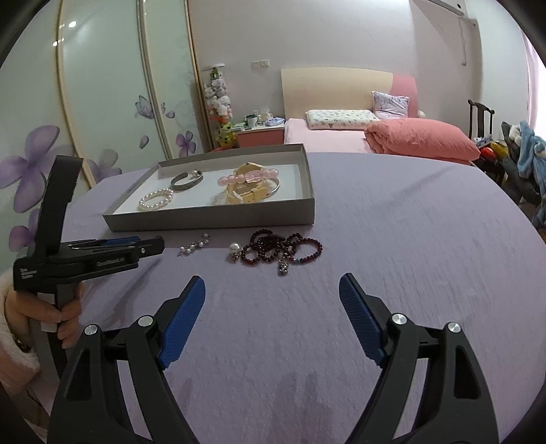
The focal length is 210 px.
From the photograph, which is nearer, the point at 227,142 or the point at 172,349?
the point at 172,349

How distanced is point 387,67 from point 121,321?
8.450 feet

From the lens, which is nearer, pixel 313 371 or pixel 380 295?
pixel 313 371

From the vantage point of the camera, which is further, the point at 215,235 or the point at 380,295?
the point at 215,235

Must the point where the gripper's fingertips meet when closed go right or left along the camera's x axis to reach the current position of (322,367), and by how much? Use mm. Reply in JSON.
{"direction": "right", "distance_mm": 33}

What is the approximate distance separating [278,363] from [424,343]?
10.3 cm

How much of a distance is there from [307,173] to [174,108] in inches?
68.12

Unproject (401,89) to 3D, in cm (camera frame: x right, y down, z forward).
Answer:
(135.1, -138.6, 157.7)

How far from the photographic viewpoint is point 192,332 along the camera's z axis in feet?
0.488

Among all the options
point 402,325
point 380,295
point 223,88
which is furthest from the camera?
point 223,88

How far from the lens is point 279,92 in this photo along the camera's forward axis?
1875 mm

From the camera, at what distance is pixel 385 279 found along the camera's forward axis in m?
0.168

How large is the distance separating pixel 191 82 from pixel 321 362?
2.342m

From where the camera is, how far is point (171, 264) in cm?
21.4

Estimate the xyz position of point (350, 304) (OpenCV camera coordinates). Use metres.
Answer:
(0.038, 0.041, 0.094)

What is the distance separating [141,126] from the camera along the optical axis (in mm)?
1150

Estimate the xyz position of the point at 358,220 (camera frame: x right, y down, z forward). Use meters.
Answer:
(0.103, -0.001, 0.238)

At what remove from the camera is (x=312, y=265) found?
0.194m

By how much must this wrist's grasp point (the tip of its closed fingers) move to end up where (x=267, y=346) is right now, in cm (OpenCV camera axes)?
(-0.5, 5.6, 0.7)

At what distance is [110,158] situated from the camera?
2.992 ft

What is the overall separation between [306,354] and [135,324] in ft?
0.379

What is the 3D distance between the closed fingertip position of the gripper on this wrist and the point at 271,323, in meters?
0.049

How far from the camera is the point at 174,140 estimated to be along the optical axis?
60.68 inches

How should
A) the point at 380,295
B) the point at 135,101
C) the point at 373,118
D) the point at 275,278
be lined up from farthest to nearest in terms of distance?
the point at 373,118, the point at 135,101, the point at 275,278, the point at 380,295

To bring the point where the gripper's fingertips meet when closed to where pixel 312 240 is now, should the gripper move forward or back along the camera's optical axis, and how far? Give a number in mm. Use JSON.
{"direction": "forward", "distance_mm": 89}

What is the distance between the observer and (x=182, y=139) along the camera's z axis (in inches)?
65.72

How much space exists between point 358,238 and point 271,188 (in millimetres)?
154
